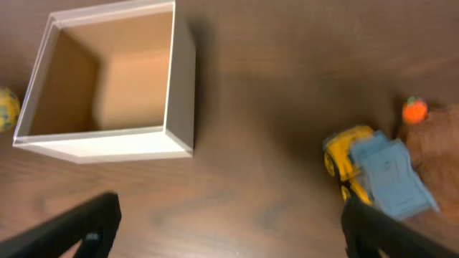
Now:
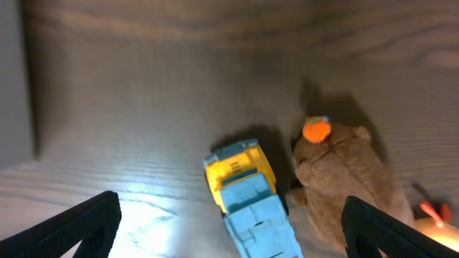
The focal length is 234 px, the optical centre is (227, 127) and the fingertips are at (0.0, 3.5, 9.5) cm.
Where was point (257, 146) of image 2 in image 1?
[367, 128]
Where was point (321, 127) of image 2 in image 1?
[418, 109]
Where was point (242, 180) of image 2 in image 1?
[366, 141]
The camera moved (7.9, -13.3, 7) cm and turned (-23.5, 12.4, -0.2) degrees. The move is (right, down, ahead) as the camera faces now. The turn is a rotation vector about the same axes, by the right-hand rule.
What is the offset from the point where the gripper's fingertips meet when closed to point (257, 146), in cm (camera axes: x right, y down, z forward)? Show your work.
Same point in image 1: (367, 128)
Lens distortion: small
With the camera's turn undone = (367, 128) rotated by (23.5, -12.4, 0.2) degrees = (313, 32)
Disparity in y = 32 - 146 = -114 px
Pixels from centre = 32 - 127 = -95 px
Depth = (focal length * move down - pixels from centre * move ahead) / disparity = (234 * (-13.3) - (-95) * 7) / (-114) = (-3112.2 - (-665)) / (-114) = -2447.2 / (-114) = 21.5 cm
Right of the camera = (x - centre x) * depth / focal length = (257 - 227) * 21.5 / 234 = 2.8 cm
Down from the camera = (y - centre y) * depth / focal length = (146 - 127) * 21.5 / 234 = 1.7 cm
Offset = (right, down, depth) - fingertips = (2.8, 1.7, 21.5) - (0.0, 3.5, 9.5) = (2.8, -1.8, 12.0) cm
Between the fingers? no
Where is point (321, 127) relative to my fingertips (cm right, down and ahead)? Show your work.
Same point in image 1: (418, 109)
Lens distortion: small
With the camera's turn undone = (418, 109) rotated by (23.5, -12.4, 0.2) degrees = (361, 14)
Disparity in y = 14 - 127 = -113 px
Pixels from centre = 14 - 127 = -113 px
Depth = (focal length * move down - pixels from centre * move ahead) / disparity = (234 * (-13.3) - (-113) * 7) / (-113) = (-3112.2 - (-791)) / (-113) = -2321.2 / (-113) = 20.5 cm
Right of the camera = (x - centre x) * depth / focal length = (321 - 227) * 20.5 / 234 = 8.2 cm
Down from the camera = (y - centre y) * depth / focal length = (127 - 127) * 20.5 / 234 = 0.0 cm
Offset = (right, down, depth) - fingertips = (8.2, 0.0, 20.5) - (0.0, 3.5, 9.5) = (8.2, -3.5, 11.0) cm
Between the fingers? no
